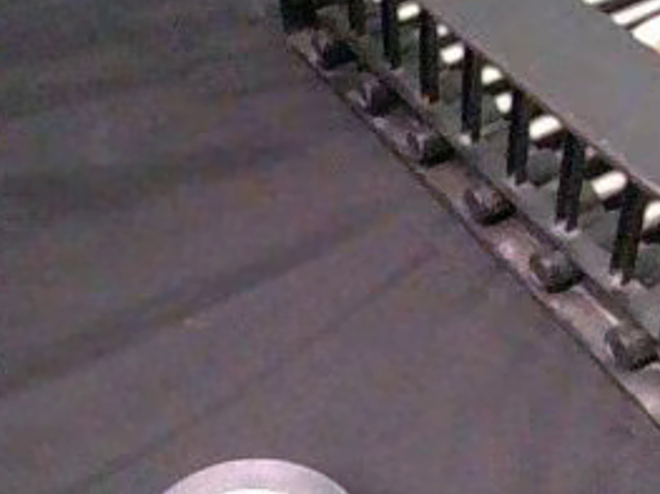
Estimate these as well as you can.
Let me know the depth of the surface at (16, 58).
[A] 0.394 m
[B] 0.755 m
[A] 0.394 m
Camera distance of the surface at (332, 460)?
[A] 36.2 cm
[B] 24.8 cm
[B] 24.8 cm
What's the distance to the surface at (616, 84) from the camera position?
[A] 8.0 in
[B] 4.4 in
[A] 8.0 in
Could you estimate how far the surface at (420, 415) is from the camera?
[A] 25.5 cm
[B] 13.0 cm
[A] 25.5 cm
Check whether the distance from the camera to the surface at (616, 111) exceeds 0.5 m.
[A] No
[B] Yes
[A] No
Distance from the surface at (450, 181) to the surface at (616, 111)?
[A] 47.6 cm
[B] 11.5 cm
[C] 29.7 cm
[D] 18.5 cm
[B] 11.5 cm
